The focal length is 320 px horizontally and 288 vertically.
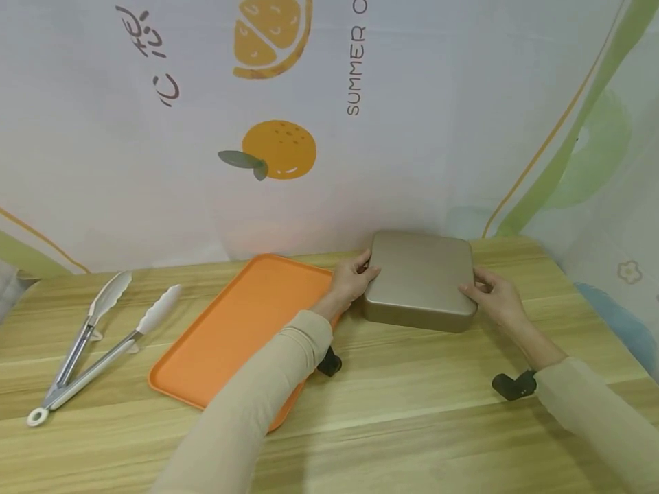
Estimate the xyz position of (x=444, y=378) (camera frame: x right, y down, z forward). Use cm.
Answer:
(16.9, 21.7, 46.2)

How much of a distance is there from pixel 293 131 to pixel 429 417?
1.521ft

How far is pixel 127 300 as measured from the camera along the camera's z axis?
23.91 inches

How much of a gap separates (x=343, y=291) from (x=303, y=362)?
0.130m

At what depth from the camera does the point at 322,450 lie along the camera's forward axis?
41.0 cm

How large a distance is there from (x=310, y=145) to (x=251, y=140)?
0.075 metres

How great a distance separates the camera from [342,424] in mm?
429

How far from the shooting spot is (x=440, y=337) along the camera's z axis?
1.671 feet

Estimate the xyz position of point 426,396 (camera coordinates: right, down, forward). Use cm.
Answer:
(13.9, 23.7, 44.8)

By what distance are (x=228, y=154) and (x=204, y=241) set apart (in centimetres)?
23.5

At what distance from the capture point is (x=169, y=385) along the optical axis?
470 millimetres

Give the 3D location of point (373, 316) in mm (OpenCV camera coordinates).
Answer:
(74, 132, 543)

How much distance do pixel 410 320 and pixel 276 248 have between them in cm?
29.3

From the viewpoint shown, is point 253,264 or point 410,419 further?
point 253,264

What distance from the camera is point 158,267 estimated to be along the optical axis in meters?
0.663

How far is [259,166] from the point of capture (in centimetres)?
46.1

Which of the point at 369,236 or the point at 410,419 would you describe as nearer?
the point at 410,419

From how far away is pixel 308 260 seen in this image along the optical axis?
647 millimetres

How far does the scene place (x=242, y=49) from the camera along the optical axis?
341 mm

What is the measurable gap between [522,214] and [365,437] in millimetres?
539

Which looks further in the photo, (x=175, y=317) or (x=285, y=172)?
(x=175, y=317)
